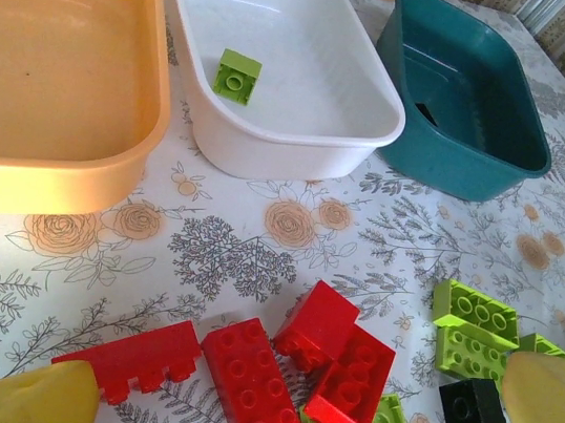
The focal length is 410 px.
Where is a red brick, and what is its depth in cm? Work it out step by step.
Position in the image: (251, 381)
Edge pixels: (219, 396), (281, 374)
Apparent size = √((281 − 219)² + (396 − 374)²) = 66 px
Real size ≈ 3.5 cm
Depth = focal length × real size ÷ apparent size = 410 × 3.5 ÷ 66 = 21.7 cm
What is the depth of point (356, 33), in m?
0.36
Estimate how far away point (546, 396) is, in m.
0.08
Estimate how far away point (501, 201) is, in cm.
42.5
